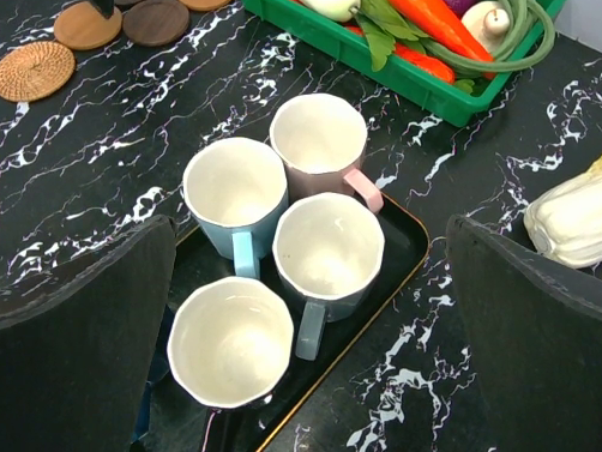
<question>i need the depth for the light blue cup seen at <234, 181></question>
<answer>39.6 centimetres</answer>
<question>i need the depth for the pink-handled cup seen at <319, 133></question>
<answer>43.3 centimetres</answer>
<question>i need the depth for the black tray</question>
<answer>38.6 centimetres</answer>
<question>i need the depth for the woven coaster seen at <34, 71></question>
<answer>58.0 centimetres</answer>
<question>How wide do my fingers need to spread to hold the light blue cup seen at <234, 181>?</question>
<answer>8.1 centimetres</answer>
